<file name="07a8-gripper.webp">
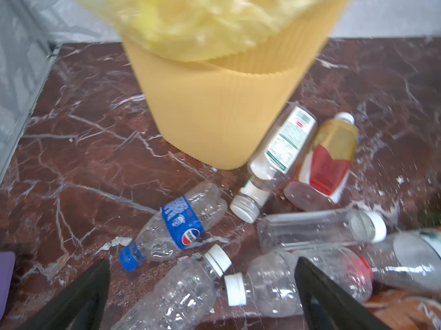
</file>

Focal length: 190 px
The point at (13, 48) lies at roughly 38.0 cm from the camera.
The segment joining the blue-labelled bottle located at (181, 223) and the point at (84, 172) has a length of 20.6 cm.
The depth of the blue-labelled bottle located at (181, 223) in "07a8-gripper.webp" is 24.4 cm.
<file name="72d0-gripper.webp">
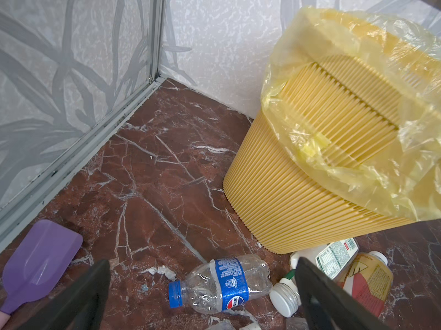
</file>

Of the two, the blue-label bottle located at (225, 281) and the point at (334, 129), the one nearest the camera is the point at (334, 129).
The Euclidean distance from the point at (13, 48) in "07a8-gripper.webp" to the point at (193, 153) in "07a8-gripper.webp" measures 49.6 cm.
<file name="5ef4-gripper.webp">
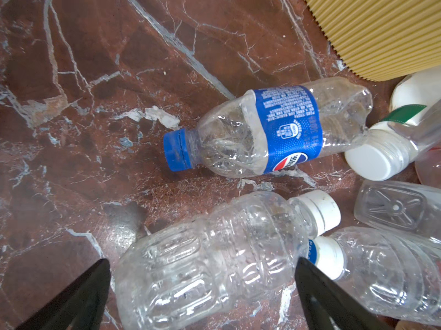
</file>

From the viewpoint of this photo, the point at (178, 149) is 13.2 cm away.
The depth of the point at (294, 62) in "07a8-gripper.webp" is 15.7 cm.
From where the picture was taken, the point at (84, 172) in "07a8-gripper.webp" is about 30.5 cm away.
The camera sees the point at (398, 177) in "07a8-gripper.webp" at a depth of 36.7 cm.
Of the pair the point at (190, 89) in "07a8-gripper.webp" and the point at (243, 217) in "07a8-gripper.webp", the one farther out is the point at (243, 217) in "07a8-gripper.webp".
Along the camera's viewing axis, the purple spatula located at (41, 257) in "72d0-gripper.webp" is 23.1 cm out.
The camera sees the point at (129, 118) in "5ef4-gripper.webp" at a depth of 15.0 cm.
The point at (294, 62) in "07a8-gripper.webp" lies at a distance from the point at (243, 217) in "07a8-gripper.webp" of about 19.6 cm.
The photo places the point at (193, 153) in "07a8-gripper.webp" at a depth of 31.9 cm.
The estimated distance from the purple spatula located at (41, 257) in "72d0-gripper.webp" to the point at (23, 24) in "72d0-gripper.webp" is 29.5 cm.
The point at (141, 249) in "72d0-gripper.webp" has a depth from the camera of 29.3 cm.
